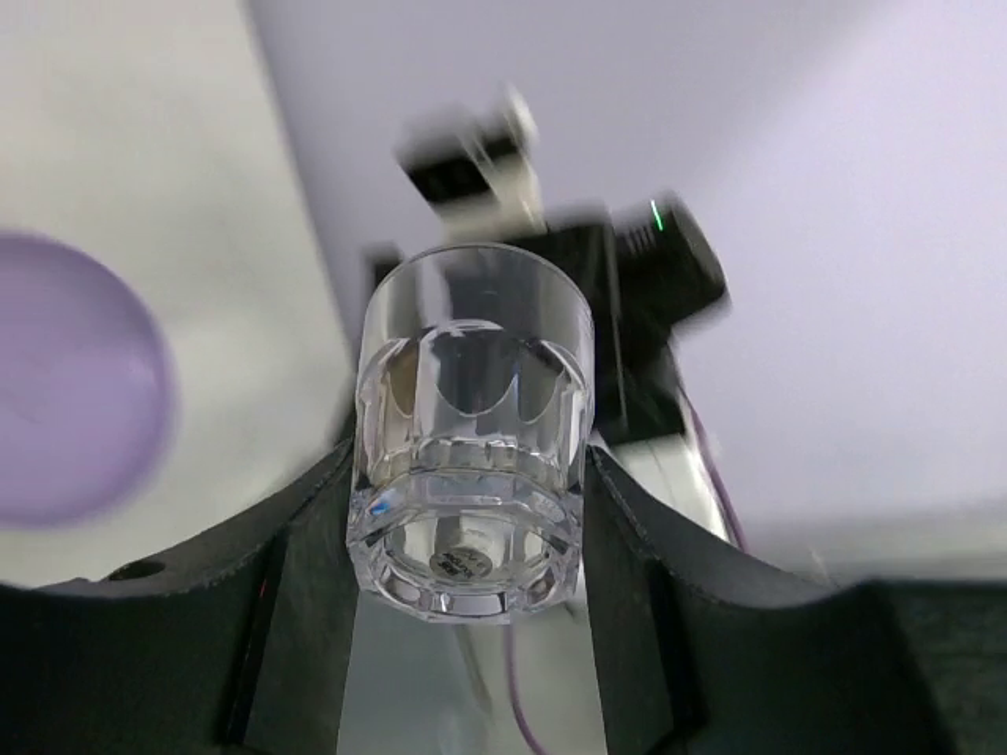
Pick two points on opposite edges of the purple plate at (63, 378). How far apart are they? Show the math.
Physical span ≈ 18.8 cm
Edges: (87, 257), (87, 515)
Apparent span = 515 − 257 = 258 px
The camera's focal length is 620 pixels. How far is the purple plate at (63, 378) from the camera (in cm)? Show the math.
Depth = focal length × physical span ÷ apparent span = 620 × 18.8 ÷ 258 = 45.2 cm
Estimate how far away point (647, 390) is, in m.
0.40
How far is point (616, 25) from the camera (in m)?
0.69
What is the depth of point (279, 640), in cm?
8.6
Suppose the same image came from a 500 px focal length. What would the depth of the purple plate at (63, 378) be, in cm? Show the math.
Depth = focal length × physical span ÷ apparent span = 500 × 18.8 ÷ 258 = 36.4 cm
